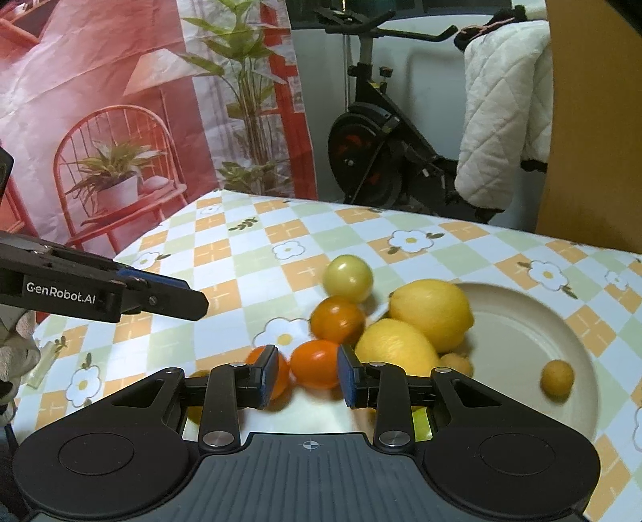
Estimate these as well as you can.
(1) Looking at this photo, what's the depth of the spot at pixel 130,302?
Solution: about 13.1 cm
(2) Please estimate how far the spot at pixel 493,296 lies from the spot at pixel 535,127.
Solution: about 55.1 cm
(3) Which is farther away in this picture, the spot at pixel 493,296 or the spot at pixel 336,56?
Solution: the spot at pixel 336,56
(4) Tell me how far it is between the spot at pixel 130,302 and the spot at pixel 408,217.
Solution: about 37.2 cm
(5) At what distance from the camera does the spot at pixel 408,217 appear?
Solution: about 40.4 cm
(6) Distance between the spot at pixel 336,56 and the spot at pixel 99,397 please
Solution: about 163.1 cm
